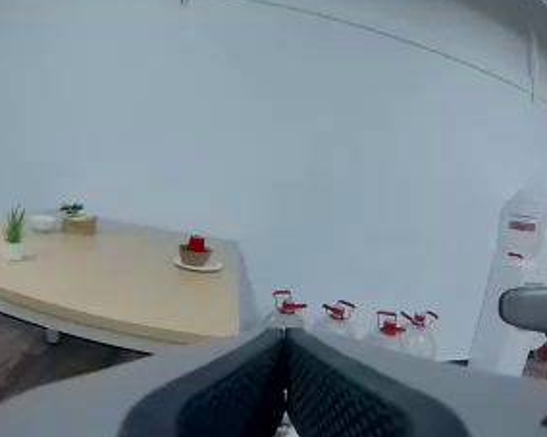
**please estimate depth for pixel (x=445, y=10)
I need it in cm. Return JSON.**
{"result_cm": 157.8}

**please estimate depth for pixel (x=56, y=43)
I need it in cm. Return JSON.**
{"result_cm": 132.2}

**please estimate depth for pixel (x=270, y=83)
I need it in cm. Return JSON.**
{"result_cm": 148.9}

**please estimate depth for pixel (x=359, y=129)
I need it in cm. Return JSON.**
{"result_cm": 156.6}

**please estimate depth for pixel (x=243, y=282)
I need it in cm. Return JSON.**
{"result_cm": 154.7}

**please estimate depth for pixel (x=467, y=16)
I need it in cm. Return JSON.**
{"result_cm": 159.9}

